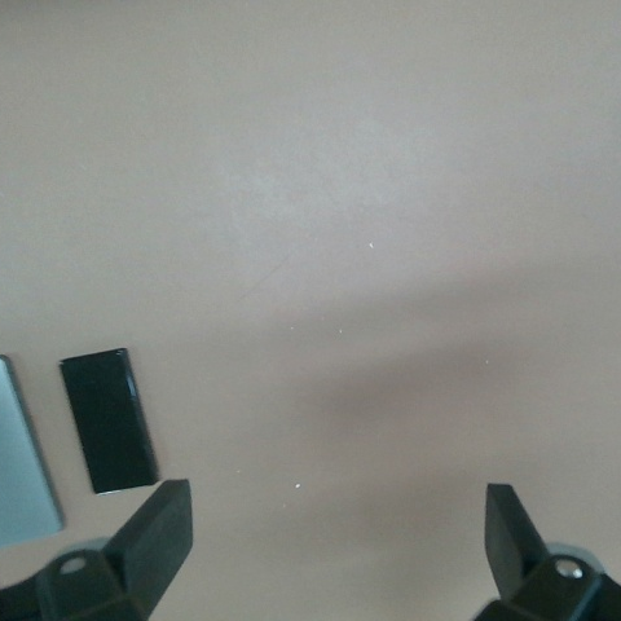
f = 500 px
Edge to edge, how wide is the phone, in millimeters? The phone: about 78 mm.
Length of the phone (longest side), in millimeters? About 159 mm.
